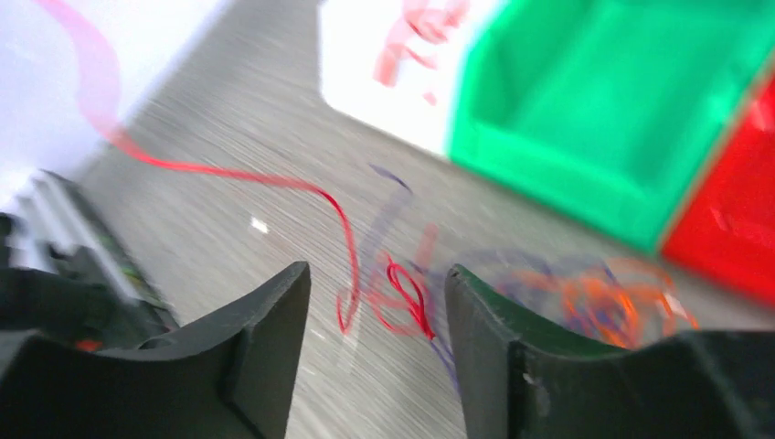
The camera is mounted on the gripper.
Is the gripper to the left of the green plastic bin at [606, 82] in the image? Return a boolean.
true

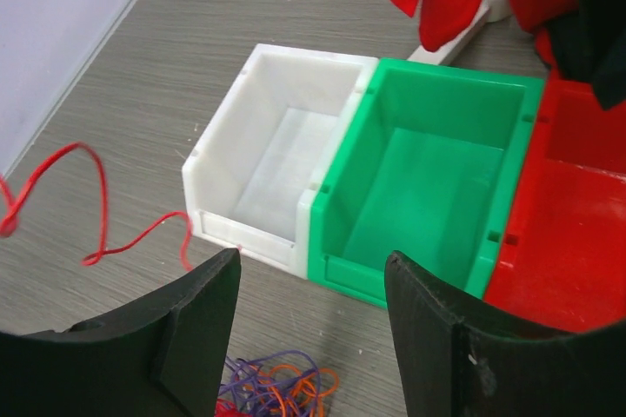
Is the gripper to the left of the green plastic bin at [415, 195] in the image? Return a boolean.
true

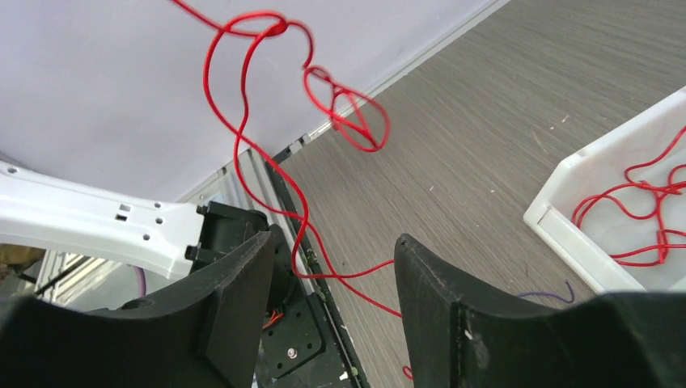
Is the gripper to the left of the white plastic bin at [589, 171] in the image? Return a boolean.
true

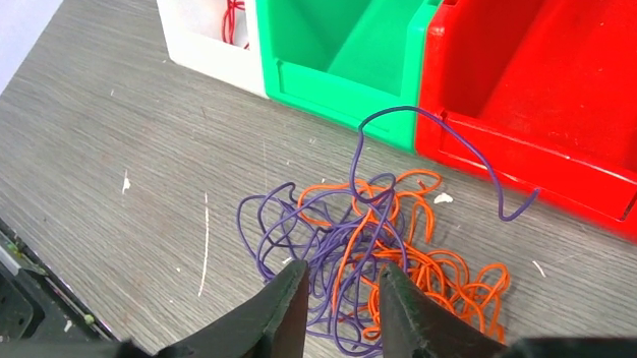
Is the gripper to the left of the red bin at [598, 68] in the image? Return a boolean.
true

